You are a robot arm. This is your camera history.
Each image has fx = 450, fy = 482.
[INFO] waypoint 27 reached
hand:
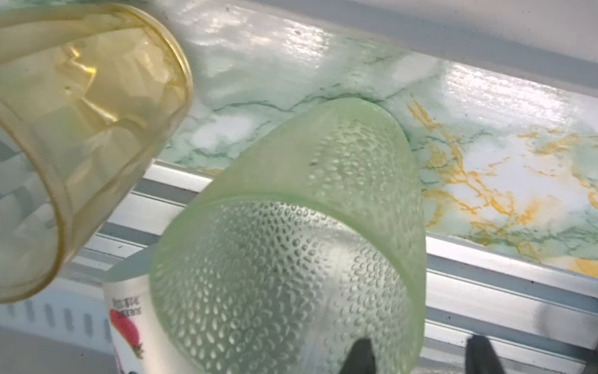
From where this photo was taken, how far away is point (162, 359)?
7.8 in.
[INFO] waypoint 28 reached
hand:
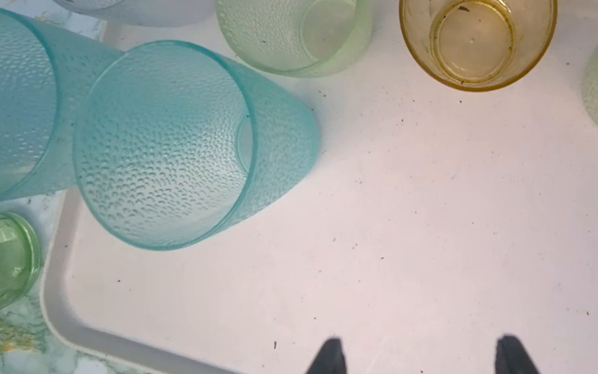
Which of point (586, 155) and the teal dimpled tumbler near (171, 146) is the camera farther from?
Point (586, 155) is farther.
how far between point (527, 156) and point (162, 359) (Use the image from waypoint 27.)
Around 6.1 in, point to point.
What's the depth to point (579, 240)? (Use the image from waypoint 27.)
7.0 in.
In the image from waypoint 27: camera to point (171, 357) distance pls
7.8 in.
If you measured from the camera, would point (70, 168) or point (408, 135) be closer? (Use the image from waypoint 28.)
I'd say point (70, 168).
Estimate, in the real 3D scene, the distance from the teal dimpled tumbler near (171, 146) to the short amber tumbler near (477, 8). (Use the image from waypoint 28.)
That's roughly 7.3 in.
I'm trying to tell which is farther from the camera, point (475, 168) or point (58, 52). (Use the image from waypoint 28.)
Point (475, 168) is the farther one.
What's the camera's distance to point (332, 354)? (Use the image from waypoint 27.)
Point (332, 354) sits about 5.6 in away.
